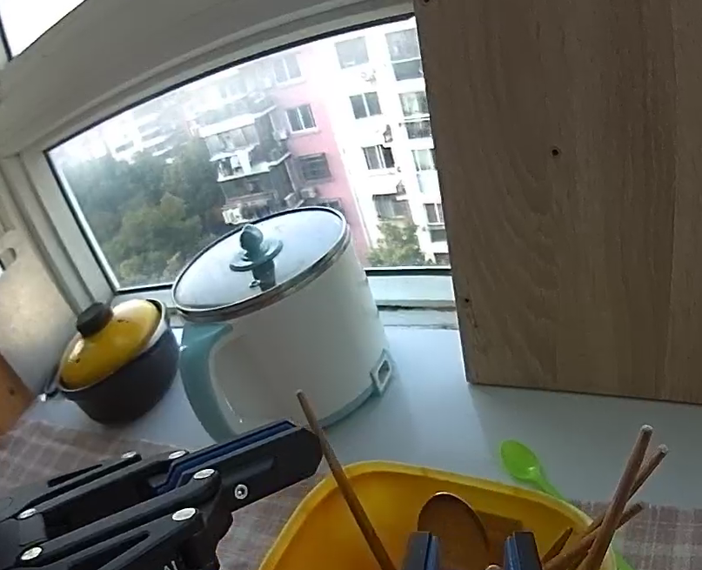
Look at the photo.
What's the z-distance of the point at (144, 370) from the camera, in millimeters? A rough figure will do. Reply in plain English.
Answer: The camera sees the point at (144, 370) at a depth of 572mm.
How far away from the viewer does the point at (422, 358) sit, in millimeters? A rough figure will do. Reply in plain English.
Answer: From the lens, the point at (422, 358) is about 519mm away.
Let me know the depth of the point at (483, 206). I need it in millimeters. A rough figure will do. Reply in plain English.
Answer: In camera coordinates, the point at (483, 206) has a depth of 393mm.
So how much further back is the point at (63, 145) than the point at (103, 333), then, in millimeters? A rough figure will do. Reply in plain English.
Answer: Measured from the camera, the point at (63, 145) sits behind the point at (103, 333) by 152mm.
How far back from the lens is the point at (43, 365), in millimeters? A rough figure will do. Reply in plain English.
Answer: By my estimate, the point at (43, 365) is 765mm from the camera.
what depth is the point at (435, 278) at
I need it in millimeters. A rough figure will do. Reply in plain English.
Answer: The distance between the lens and the point at (435, 278) is 593mm.
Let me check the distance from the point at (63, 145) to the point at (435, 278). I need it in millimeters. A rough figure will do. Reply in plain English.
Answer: The Euclidean distance from the point at (63, 145) to the point at (435, 278) measures 606mm.
